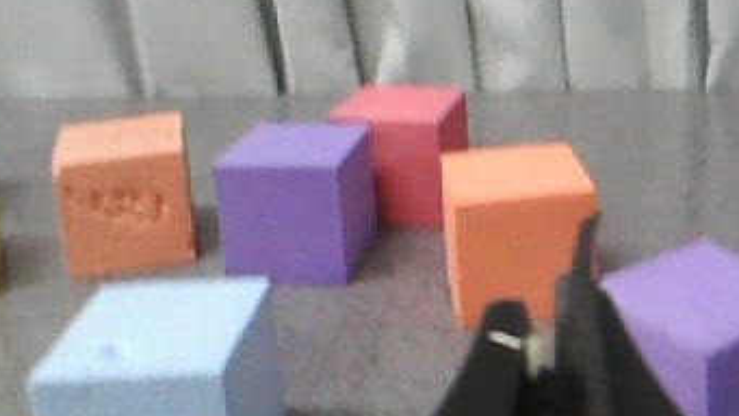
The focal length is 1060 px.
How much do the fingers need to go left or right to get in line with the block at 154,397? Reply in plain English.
4.6 inches to the left.
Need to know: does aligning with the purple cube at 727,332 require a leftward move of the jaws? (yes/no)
No.
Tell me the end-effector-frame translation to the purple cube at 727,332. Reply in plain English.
The gripper should go 2.2 inches to the right, 4.6 inches down and 7.4 inches forward.
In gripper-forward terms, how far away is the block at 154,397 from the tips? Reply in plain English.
Roughly 6.8 inches.
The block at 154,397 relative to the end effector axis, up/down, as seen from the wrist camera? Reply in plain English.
Looks like 5.2 inches down.
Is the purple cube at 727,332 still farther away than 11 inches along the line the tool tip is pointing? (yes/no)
No.
